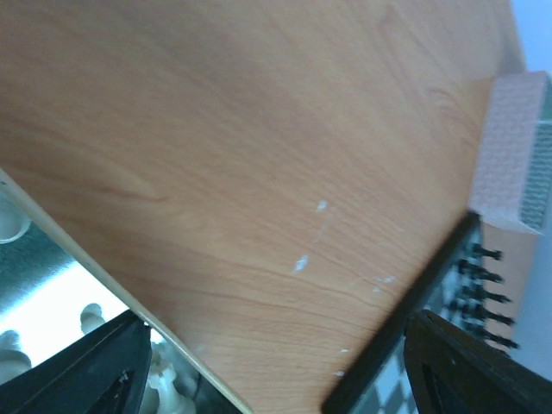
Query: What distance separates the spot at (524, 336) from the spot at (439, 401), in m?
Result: Best guess: 0.814 m.
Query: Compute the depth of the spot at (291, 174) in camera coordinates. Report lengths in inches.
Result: I'd estimate 7.6 in.
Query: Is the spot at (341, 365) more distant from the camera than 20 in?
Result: No.
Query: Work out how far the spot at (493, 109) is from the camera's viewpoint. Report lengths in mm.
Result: Looks like 390 mm.
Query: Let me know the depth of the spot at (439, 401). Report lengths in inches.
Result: Somewhere near 3.2 in.
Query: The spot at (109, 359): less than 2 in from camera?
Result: No.
